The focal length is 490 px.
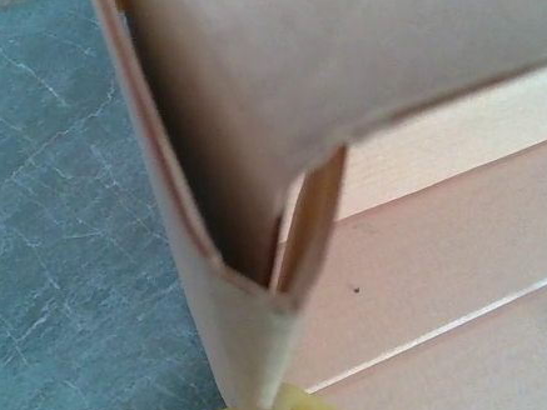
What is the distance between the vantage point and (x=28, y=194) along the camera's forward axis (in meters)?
0.138

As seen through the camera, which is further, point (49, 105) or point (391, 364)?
point (49, 105)

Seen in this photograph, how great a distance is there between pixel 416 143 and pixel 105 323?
0.092 metres

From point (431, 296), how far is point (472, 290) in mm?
12

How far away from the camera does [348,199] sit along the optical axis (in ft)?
0.433

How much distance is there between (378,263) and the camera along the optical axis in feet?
0.442

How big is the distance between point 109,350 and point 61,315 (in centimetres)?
1.6

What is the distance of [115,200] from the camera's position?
140mm

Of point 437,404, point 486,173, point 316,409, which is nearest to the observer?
point 316,409

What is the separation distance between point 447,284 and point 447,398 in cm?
2.9

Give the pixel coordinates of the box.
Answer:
(233,314)

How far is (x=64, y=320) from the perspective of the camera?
0.126m

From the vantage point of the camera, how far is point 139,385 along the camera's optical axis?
0.122 meters

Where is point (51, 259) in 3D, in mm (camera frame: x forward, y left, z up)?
(131, 61, -15)

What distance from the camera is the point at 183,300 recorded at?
0.132m

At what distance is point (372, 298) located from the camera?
0.429ft

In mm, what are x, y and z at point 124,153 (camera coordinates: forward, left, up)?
(146, 44, 15)

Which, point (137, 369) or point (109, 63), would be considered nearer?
point (137, 369)
